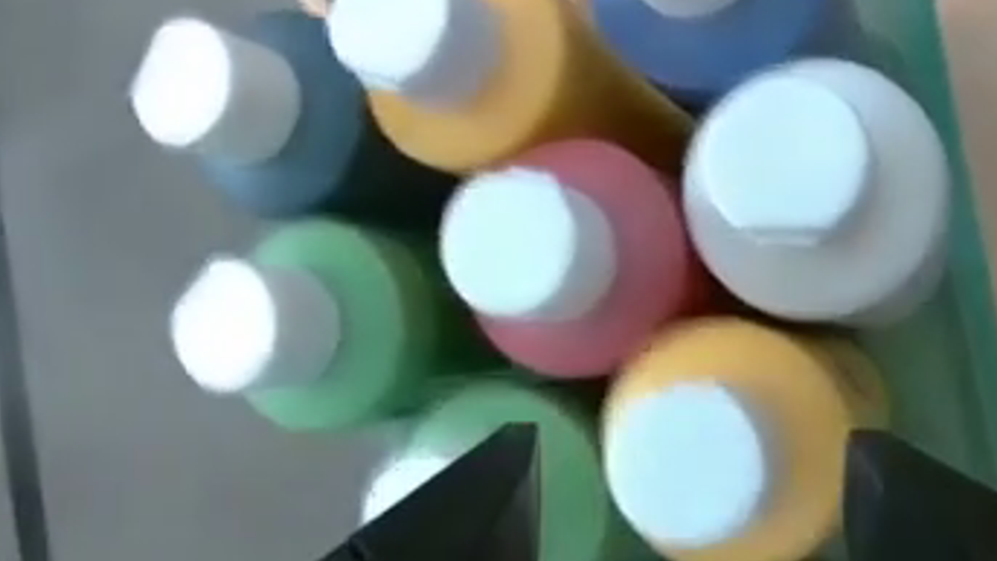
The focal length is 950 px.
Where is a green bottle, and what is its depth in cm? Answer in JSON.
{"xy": [324, 327], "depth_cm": 19.9}
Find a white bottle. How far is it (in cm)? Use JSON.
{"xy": [815, 172], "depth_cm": 14.9}
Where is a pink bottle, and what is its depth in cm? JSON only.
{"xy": [576, 271], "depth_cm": 16.8}
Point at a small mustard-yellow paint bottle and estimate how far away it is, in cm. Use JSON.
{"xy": [483, 68], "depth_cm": 19.2}
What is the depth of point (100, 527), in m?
1.514
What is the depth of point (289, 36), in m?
0.213
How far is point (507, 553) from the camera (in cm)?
8.8
